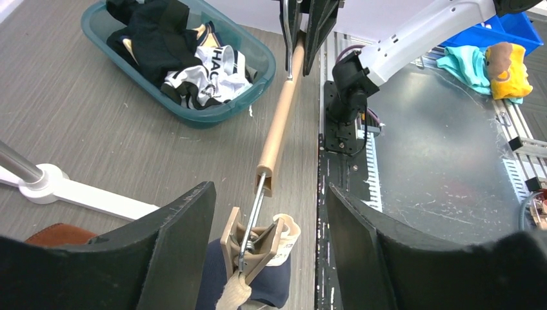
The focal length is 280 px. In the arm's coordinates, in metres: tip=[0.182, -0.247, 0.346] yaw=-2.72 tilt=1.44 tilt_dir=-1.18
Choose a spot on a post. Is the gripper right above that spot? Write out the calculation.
Post: at (16, 164)
Going straight down, the gripper lands at: (266, 196)
Gap right in the image: about -0.298 m
Gap up in the image: about 0.120 m
Image right, in the arm's axes = (cos(yaw), sin(yaw)) = (cos(-2.72), sin(-2.72)) = (-0.912, -0.409)
Image up, in the arm's axes = (-sin(yaw), cos(yaw)) = (0.409, -0.912)
Move = gap right * image right + gap up * image up = -0.298 * (-0.912, -0.409) + 0.120 * (0.409, -0.912) = (0.321, 0.012) m
Target = tip + move = (0.182, -0.247) + (0.321, 0.012) = (0.503, -0.235) m
Length of the move = sqrt(0.321^2 + 0.012^2) = 0.321 m
Lined up (within 0.02 m)? 0.321 >= 0.02, so no
